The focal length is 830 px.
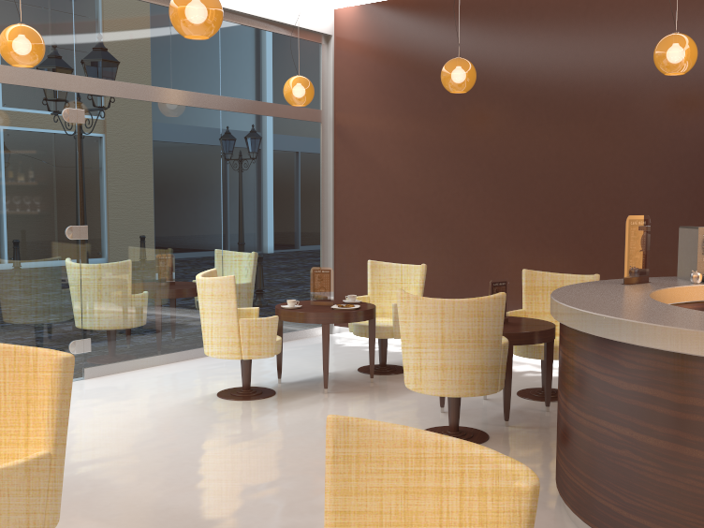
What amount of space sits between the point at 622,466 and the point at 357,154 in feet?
21.4

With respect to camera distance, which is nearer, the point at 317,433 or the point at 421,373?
the point at 421,373

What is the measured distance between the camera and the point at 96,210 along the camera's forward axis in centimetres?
748

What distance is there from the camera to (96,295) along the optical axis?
752 cm

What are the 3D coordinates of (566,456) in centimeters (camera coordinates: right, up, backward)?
(107, -96, -406)

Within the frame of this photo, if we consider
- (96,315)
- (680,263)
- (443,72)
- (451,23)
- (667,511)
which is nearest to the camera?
(667,511)

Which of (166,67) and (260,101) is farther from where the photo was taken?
(260,101)

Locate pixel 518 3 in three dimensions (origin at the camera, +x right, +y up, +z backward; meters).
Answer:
(1.63, 2.56, -8.12)

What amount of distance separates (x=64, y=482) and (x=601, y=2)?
5.94 meters

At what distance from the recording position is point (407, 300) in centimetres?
531

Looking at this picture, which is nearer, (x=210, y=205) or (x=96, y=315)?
(x=96, y=315)

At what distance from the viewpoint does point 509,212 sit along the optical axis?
8310mm

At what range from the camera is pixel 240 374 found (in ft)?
25.2

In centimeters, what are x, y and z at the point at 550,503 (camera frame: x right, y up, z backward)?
(105, -127, -433)

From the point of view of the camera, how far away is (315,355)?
8.60m

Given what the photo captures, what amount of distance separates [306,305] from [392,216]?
7.87 ft

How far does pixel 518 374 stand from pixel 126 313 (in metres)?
3.66

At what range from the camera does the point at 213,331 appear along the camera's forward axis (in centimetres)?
656

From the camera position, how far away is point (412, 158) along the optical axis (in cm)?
910

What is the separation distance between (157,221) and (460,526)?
6.41 meters

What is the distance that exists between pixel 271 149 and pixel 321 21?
1.66 metres

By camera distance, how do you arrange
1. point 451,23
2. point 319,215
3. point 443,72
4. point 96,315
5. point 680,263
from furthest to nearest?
1. point 319,215
2. point 451,23
3. point 96,315
4. point 443,72
5. point 680,263

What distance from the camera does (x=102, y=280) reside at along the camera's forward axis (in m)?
7.56
